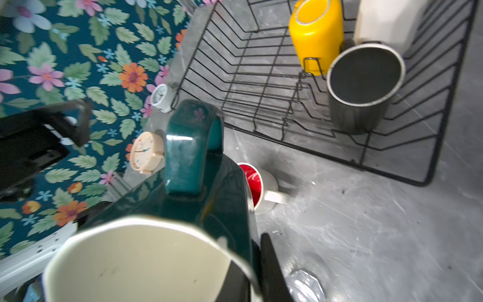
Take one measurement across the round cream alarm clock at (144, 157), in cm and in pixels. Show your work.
Real size ≈ 12.4 cm
Edges: (137, 170), (157, 135)
Size in pixels = √((157 − 137)² + (170 − 135)²) = 40 px
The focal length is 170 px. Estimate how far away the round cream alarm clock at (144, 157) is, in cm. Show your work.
Depth = focal length × real size / size in pixels = 170 × 12.4 / 40 = 52.7 cm
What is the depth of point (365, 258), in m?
0.252
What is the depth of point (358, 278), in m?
0.250
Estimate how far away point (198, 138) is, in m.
0.066
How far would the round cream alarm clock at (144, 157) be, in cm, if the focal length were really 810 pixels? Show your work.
Depth = focal length × real size / size in pixels = 810 × 12.4 / 40 = 251.1 cm
